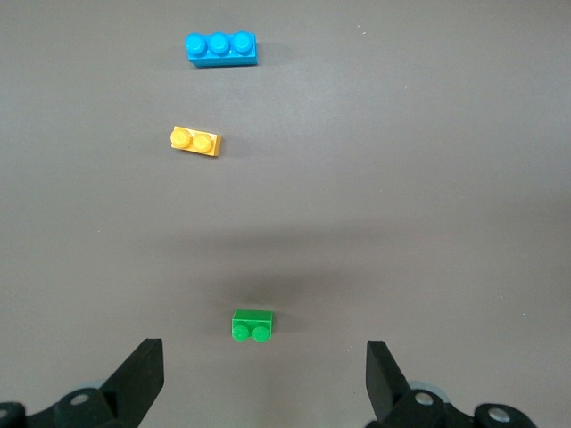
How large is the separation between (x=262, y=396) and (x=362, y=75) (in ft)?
1.85

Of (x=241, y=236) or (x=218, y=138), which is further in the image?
(x=241, y=236)

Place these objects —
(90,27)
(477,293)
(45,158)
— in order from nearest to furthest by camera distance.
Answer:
(90,27) < (45,158) < (477,293)

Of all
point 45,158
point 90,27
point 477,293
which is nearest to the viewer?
point 90,27

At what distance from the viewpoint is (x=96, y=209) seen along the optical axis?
21.67 inches

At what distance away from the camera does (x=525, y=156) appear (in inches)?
21.32

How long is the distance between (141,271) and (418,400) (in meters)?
0.55

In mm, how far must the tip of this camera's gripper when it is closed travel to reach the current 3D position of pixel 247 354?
473

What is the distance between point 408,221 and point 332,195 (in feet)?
0.43

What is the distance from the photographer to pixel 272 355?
0.60m

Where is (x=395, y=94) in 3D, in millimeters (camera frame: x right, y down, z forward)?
(163, -187, 524)

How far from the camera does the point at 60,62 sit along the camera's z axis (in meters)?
0.51

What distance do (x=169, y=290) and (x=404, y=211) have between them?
409 mm

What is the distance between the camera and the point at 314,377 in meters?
0.61

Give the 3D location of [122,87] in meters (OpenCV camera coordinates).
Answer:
(-0.250, -0.196, 0.518)

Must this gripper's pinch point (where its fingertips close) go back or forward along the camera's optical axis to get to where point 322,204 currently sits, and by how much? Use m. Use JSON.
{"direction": "forward", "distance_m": 0.389}

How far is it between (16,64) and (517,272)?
0.85 m

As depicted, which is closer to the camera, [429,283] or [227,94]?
[227,94]

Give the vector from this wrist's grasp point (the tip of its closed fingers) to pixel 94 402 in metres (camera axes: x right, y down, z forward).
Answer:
(-0.047, -0.007, -0.063)

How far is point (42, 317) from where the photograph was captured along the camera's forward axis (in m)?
0.58

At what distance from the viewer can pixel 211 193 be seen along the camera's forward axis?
0.55 m

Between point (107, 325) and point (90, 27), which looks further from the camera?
point (107, 325)

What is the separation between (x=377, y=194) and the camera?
1.807 ft

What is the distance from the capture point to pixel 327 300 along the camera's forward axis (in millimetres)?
582

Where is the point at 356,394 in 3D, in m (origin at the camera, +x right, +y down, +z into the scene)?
(0.122, 0.316, 0.615)

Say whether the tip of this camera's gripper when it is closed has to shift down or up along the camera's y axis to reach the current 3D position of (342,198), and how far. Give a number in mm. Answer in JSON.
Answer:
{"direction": "up", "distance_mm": 93}

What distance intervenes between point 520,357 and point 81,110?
837mm
